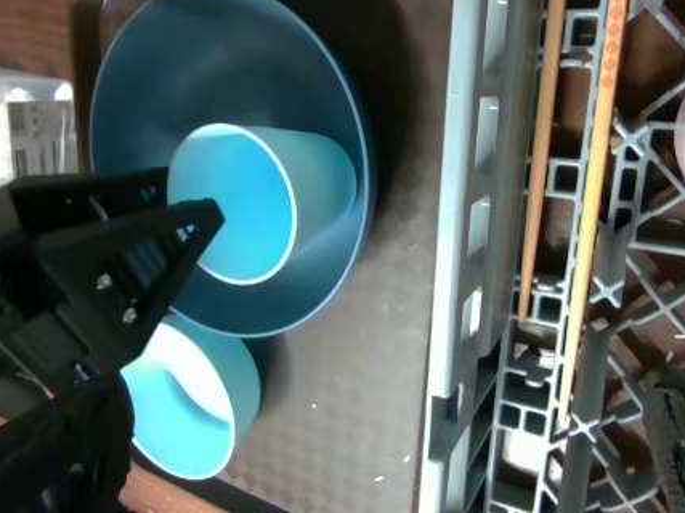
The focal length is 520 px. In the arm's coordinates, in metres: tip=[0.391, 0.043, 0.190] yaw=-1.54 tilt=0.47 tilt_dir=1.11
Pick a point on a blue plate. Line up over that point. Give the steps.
Blue plate: at (215, 58)
Where the gripper would land: (529, 225)
Error right in the picture ≈ -0.198 m
Error up in the picture ≈ 0.086 m
Picture right, in the arm's axes = (cos(yaw), sin(yaw)) = (cos(-1.54), sin(-1.54)) = (0.031, -1.000)
Picture up, in the arm's axes = (-sin(yaw), cos(yaw)) = (1.000, 0.031)
Move = error right × picture right + error up × picture up = -0.198 × (0.031, -1.000) + 0.086 × (1.000, 0.031) = (0.080, 0.201) m
Goal = tip + move = (0.391, 0.043) + (0.080, 0.201) = (0.471, 0.244) m
Length of the move = √(0.080² + 0.201²) = 0.216 m
Lined up before moving (within 0.02 m)? 0.216 ≥ 0.02, so no
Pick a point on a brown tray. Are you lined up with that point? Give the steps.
Brown tray: at (326, 457)
Where the gripper would land: (529, 225)
Error right in the picture ≈ -0.132 m
Error up in the picture ≈ -0.189 m
Picture right, in the arm's axes = (cos(yaw), sin(yaw)) = (cos(-1.54), sin(-1.54)) = (0.031, -1.000)
Picture up, in the arm's axes = (-sin(yaw), cos(yaw)) = (1.000, 0.031)
Move = error right × picture right + error up × picture up = -0.132 × (0.031, -1.000) + (-0.189) × (1.000, 0.031) = (-0.193, 0.126) m
Goal = tip + move = (0.391, 0.043) + (-0.193, 0.126) = (0.198, 0.169) m
Length of the move = √((-0.193)² + 0.126²) = 0.230 m
Lined up (within 0.02 m)? 0.230 ≥ 0.02, so no
